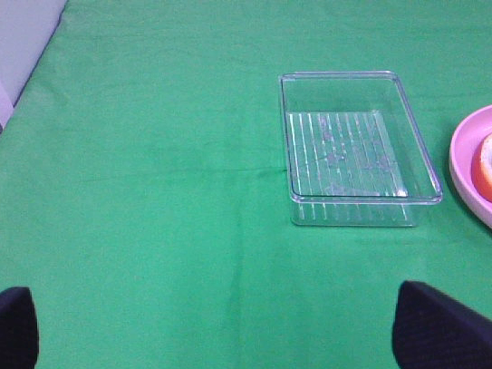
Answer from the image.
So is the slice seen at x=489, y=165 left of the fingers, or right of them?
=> right
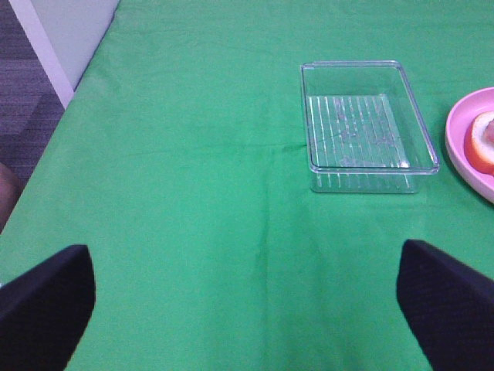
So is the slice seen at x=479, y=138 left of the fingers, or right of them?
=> right
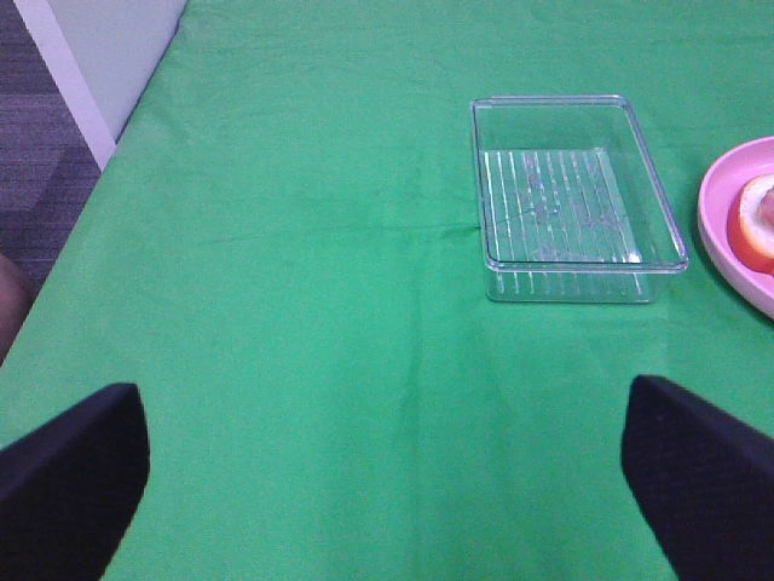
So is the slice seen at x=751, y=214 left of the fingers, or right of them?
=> right
